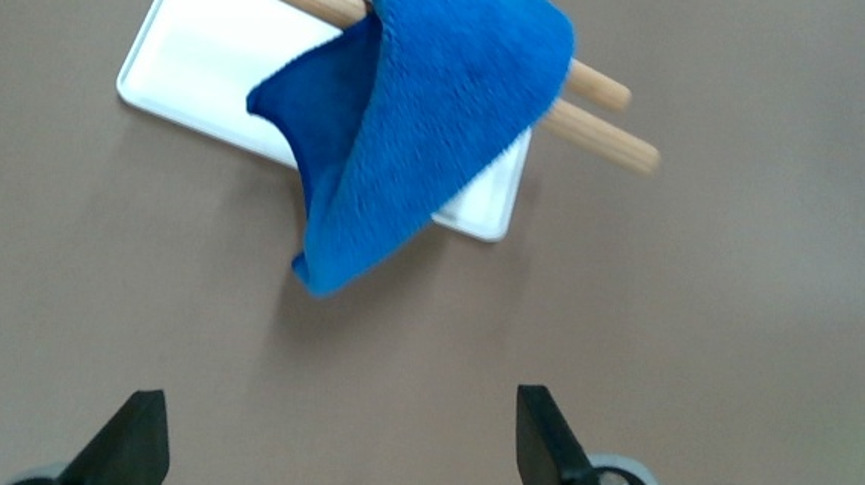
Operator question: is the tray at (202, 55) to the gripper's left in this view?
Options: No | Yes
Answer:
Yes
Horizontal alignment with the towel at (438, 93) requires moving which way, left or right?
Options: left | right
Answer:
right
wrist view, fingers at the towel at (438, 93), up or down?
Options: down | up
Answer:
up
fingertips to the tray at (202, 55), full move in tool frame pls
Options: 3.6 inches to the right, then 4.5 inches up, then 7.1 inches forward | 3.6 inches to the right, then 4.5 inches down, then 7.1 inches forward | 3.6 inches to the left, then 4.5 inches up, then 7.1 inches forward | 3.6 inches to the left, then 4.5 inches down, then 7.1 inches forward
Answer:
3.6 inches to the left, then 4.5 inches up, then 7.1 inches forward
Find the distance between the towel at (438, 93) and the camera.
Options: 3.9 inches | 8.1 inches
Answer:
8.1 inches
